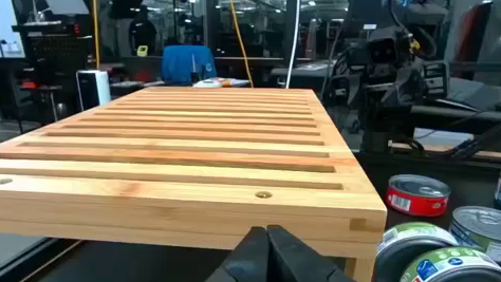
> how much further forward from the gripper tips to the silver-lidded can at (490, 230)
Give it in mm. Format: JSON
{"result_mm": 258}
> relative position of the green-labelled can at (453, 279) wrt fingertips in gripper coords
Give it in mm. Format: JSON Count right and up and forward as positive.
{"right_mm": 154, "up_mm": -100, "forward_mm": 118}
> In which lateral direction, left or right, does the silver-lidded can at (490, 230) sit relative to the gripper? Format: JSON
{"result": "right"}
